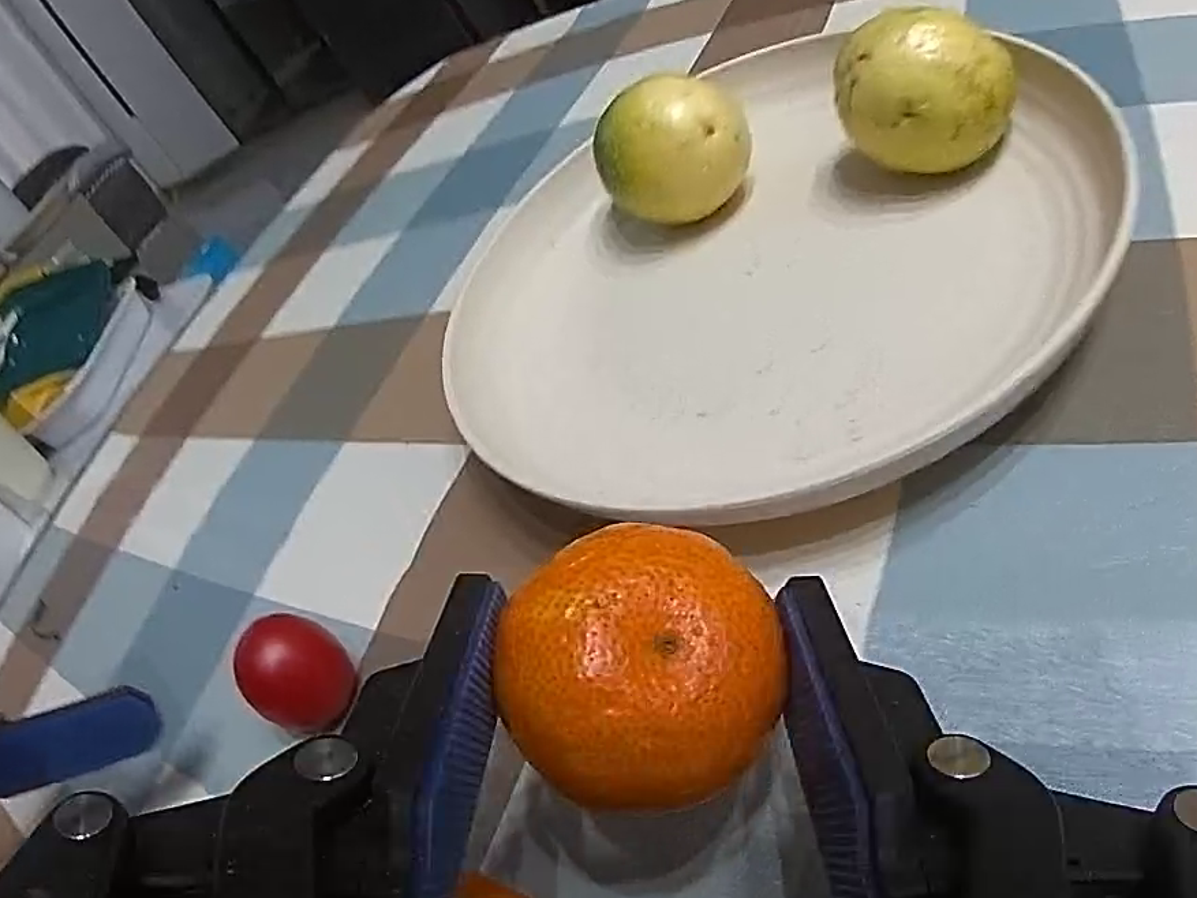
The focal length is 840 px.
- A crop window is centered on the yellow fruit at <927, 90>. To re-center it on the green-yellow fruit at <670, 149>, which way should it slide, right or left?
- left
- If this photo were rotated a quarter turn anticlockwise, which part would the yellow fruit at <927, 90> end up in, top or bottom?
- top
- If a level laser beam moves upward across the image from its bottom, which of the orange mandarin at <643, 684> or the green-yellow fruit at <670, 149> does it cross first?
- the orange mandarin
